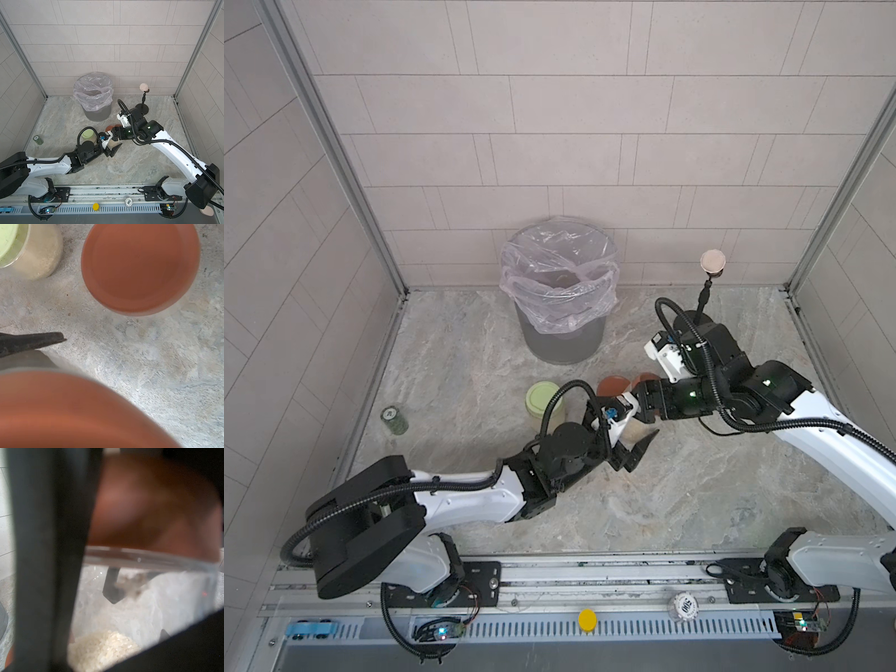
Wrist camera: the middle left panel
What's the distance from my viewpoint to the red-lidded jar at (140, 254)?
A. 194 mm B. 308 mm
A
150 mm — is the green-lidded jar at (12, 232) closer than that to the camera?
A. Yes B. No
B
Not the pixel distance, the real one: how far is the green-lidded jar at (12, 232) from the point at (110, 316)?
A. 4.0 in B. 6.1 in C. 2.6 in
B
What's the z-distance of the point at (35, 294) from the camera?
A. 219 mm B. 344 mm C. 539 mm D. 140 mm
B
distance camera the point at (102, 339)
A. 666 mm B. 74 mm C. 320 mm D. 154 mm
C
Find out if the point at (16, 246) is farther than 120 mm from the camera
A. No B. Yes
B
